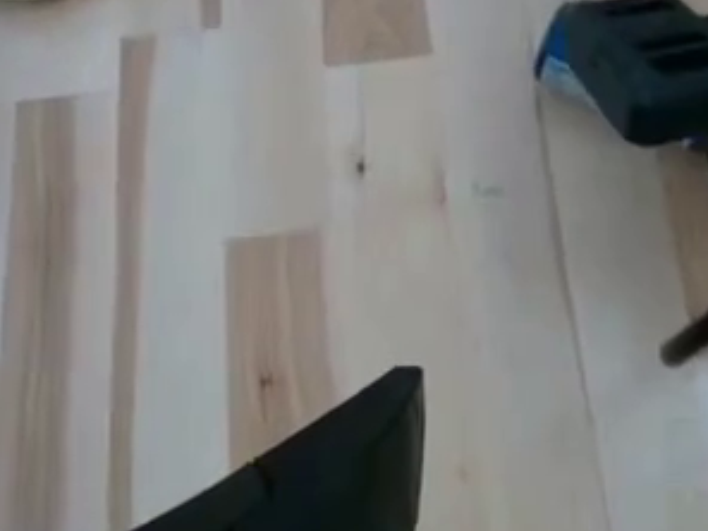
- Is point (68, 53) farther from the camera than point (582, 338)?
- yes
- please estimate depth for point (316, 197)
Answer in m. Tell me briefly.
- The depth of point (316, 197) is 0.325 metres.
- Could you estimate how far point (173, 434) is from the camera (m)? Tell me briefly.
- From where the picture was taken, point (173, 434) is about 0.305 metres away.
- Estimate the camera's range to point (331, 338). Answer in m. Tell me briefly.
- The estimated depth of point (331, 338) from the camera is 0.305 metres.
- What's the spatial distance between point (316, 197) and point (127, 508) (m)? Tell me briefly.
- A string stretched from point (316, 197) to point (127, 508) would measure 0.135 metres.
- So how far is point (68, 53) from point (479, 501) (m)? Tell me briefly.
- The direct distance between point (68, 53) and point (479, 501) works out to 0.260 metres.
- Tell me how far into the scene point (127, 508) sits, measured from the camera. Answer in m. Tell me briefly.
- Seen from the camera, point (127, 508) lies at a depth of 0.300 metres.
